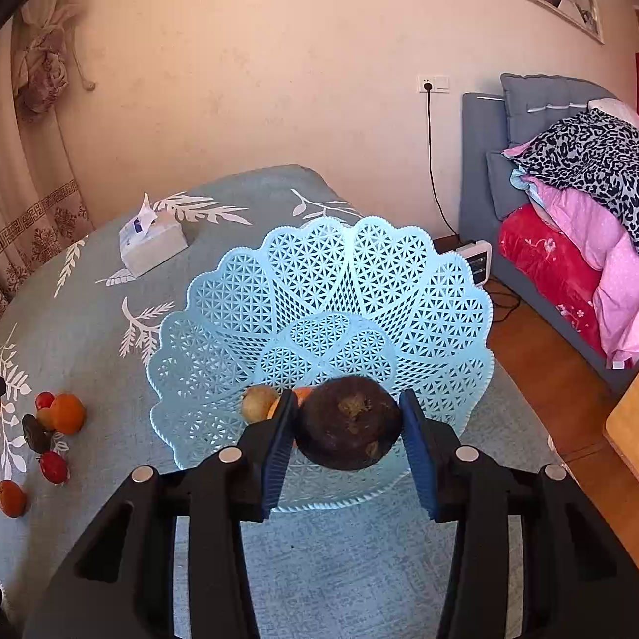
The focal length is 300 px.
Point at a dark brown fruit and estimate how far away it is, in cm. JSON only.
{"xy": [347, 426], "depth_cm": 9.9}
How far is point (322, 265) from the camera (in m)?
0.252
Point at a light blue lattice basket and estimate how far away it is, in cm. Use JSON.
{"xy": [331, 298], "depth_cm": 25.0}
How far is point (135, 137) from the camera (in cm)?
75.6
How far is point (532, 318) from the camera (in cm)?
117.2
